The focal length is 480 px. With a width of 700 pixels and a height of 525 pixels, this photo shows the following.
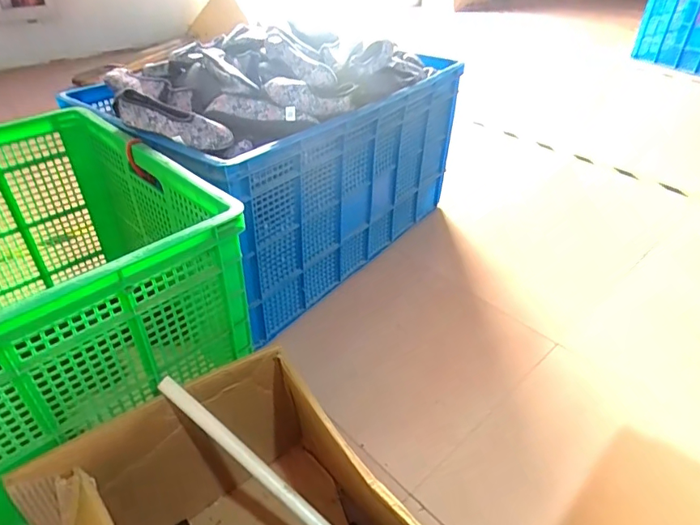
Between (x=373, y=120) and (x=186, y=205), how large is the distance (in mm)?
549

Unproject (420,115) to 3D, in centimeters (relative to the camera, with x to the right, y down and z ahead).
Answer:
(21.0, -43.6, 143.0)

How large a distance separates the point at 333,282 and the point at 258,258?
339mm

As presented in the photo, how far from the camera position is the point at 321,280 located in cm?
135.0

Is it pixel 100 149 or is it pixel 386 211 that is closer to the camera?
pixel 100 149

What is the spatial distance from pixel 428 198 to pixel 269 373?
1005mm

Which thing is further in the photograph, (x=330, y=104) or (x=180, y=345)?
(x=330, y=104)

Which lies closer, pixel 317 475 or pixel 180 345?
pixel 180 345

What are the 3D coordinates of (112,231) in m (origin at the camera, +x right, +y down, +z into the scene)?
(-0.624, -0.082, 1.267)

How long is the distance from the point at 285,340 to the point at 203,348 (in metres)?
0.424

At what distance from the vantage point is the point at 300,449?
1043mm

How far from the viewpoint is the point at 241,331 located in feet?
2.991

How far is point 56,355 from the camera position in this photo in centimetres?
66.0

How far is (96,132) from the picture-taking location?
1.093m

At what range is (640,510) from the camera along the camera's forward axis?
34.34 inches

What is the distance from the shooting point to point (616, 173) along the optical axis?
2.051 m

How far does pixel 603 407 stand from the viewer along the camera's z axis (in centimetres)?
117.0

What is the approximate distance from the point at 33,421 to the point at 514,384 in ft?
3.253

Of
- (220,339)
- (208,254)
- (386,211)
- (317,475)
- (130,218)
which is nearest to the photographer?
(208,254)

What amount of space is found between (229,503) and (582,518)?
665 millimetres

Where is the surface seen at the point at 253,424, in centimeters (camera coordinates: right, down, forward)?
(-18.5, 31.1, 92.9)

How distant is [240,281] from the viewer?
0.843m

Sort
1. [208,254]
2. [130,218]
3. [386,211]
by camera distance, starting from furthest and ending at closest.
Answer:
[386,211], [130,218], [208,254]
